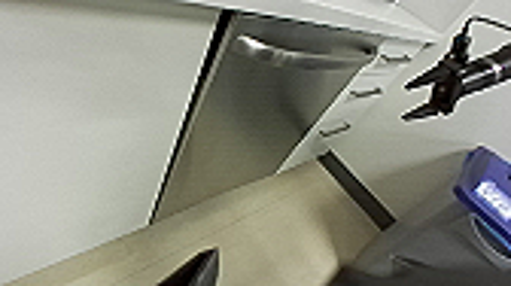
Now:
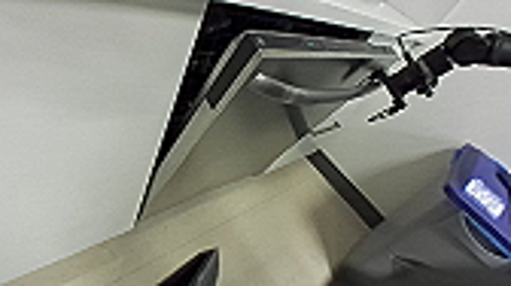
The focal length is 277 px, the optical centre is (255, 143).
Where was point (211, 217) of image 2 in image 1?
[222, 216]
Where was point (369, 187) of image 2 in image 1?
[381, 189]
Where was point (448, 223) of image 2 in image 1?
[459, 225]
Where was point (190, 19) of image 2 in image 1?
[202, 26]
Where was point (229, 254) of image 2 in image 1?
[238, 253]
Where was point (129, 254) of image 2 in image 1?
[143, 249]
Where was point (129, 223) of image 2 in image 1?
[144, 220]
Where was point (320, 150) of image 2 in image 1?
[331, 151]
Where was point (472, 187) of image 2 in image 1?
[484, 189]
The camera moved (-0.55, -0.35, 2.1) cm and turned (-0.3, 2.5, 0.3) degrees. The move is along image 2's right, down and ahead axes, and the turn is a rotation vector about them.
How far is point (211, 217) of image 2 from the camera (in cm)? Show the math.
In image 1: (222, 216)
Lens distortion: small
Corrected for the turn = (222, 216) rotated by (0.3, -2.5, -0.3) degrees = (210, 215)
Parallax in y = 215 − 217 = -2 px, too small to triangulate
Depth ≈ 113.3 cm
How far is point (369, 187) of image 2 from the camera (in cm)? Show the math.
In image 1: (381, 189)
Lens distortion: small
Corrected for the turn = (381, 189) rotated by (0.3, -2.5, -0.3) degrees = (367, 186)
Parallax in x = 367 − 369 = -2 px, too small to triangulate
Depth ≈ 146.7 cm
